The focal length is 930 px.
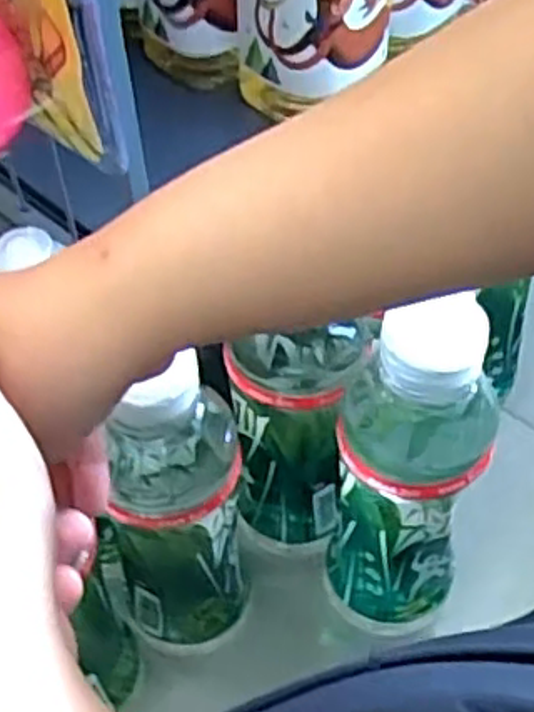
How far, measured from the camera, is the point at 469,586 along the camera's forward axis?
20.33 inches

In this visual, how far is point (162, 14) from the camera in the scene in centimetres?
54.2

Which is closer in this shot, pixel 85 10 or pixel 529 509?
pixel 85 10

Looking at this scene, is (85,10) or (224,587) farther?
(224,587)

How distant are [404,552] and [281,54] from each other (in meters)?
0.267

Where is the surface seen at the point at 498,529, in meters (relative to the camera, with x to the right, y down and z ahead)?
(0.134, 0.102, 0.546)

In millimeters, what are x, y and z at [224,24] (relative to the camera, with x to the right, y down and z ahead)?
(-25, -184, 536)

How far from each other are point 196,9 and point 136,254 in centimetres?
31.4

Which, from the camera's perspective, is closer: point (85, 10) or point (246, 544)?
point (85, 10)

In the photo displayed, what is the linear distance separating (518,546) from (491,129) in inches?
14.08

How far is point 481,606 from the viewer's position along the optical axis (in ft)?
1.667

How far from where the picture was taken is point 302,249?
0.813ft

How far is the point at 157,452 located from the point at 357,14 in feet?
0.853

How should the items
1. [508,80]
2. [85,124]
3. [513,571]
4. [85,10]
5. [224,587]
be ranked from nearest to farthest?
[508,80]
[85,10]
[85,124]
[224,587]
[513,571]

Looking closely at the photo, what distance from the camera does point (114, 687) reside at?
1.467 feet

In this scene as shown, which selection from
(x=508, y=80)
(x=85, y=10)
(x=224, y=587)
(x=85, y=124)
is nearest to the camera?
(x=508, y=80)

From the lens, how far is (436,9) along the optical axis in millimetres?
552

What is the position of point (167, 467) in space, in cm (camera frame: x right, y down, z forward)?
(-4.1, 4.7, 38.3)

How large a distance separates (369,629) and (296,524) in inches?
2.77

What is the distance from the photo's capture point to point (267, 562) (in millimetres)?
539

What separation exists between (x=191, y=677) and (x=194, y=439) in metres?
0.193

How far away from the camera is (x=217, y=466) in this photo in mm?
393

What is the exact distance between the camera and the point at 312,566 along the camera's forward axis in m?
0.537
